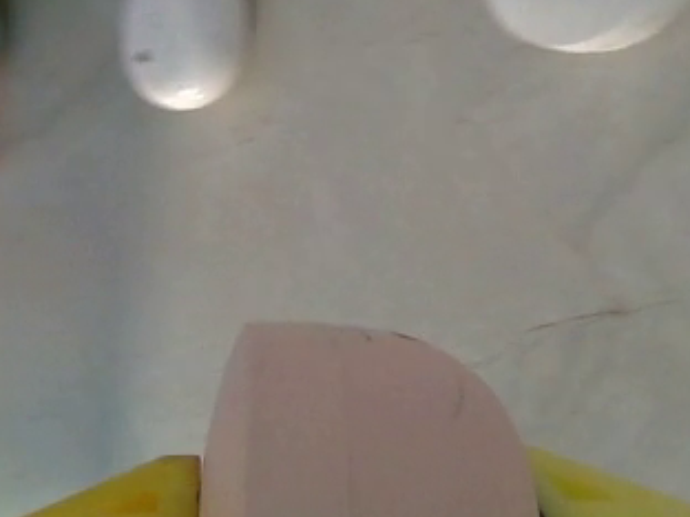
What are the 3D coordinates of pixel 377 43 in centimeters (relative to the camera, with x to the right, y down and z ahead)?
(0.9, -5.7, 22.7)

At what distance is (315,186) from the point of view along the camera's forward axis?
24.9cm

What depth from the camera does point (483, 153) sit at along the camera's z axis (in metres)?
0.208

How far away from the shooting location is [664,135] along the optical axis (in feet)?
0.580

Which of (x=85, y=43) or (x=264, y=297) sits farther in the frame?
(x=85, y=43)

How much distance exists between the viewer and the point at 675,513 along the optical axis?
0.254 feet

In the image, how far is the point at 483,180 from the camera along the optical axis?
20.9 centimetres

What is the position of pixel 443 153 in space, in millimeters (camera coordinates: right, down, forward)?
(25, -27, 216)

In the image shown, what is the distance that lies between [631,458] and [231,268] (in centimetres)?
13.8

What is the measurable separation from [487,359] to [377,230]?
4.6 cm

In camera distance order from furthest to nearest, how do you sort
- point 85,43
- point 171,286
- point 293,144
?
point 85,43, point 171,286, point 293,144

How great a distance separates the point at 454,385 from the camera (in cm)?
7.6

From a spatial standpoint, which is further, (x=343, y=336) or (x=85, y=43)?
(x=85, y=43)

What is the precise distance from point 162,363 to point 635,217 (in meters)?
0.186

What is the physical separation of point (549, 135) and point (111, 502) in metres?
0.142

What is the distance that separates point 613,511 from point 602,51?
12.9 cm

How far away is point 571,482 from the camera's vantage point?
0.273 ft

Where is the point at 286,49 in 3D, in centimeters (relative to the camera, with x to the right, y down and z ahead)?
(-1.7, -6.2, 25.1)

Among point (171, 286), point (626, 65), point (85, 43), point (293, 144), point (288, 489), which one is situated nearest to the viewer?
point (288, 489)

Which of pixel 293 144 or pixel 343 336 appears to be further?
pixel 293 144

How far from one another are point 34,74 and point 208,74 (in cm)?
14.0

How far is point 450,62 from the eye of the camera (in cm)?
21.1

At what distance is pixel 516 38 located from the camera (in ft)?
0.649
